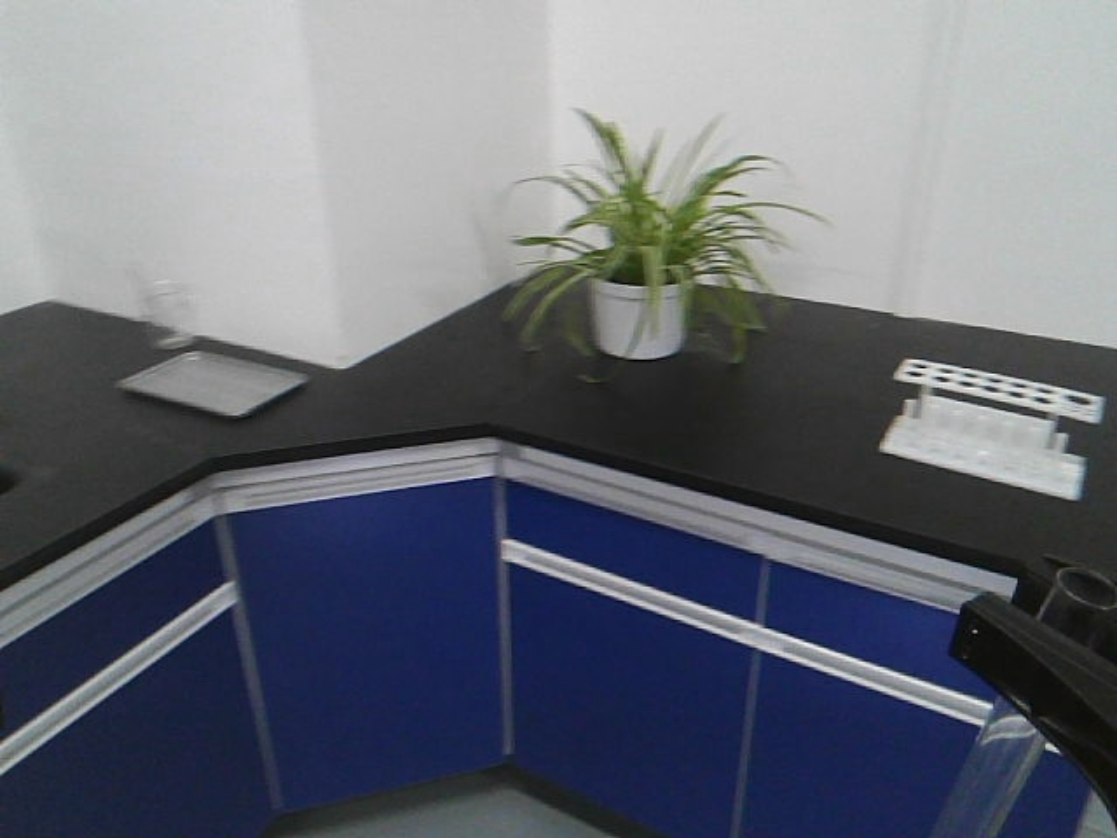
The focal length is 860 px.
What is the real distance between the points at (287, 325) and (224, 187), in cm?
22.8
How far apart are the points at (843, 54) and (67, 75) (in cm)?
128.8
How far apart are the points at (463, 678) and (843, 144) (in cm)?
113.0
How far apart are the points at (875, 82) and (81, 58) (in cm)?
129.6
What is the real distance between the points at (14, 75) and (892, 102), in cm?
147.2
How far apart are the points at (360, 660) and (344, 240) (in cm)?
64.3
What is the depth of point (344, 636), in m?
1.303
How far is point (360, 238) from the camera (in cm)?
130.6
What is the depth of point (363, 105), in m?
1.270
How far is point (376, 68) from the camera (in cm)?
127.3
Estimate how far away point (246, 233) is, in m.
1.340
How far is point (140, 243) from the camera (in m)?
1.469
